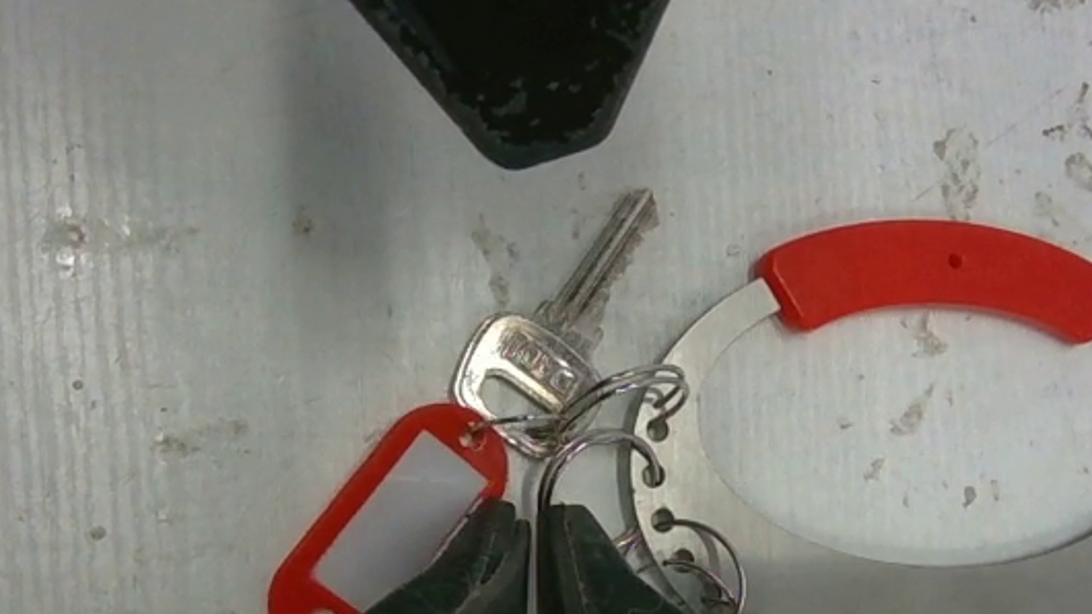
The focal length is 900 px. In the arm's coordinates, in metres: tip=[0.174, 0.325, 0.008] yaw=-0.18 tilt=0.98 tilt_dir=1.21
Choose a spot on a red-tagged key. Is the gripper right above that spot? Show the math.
Red-tagged key: at (429, 472)
Spot straight below the gripper: (523, 523)
Offset right in the image ~ -0.016 m
Offset up in the image ~ 0.008 m
Image right, in the arm's axes = (cos(yaw), sin(yaw)) = (cos(-0.18), sin(-0.18)) = (0.984, -0.179)
Image up, in the arm's axes = (-sin(yaw), cos(yaw)) = (0.179, 0.984)
Move = offset right * image right + offset up * image up = -0.016 * (0.984, -0.179) + 0.008 * (0.179, 0.984) = (-0.014, 0.011) m
New position = tip + move = (0.174, 0.325) + (-0.014, 0.011) = (0.160, 0.336) m
Distance to move = sqrt((-0.014)**2 + 0.011**2) = 0.018 m
Lined up (within 0.02 m)? 0.018 < 0.02, so yes
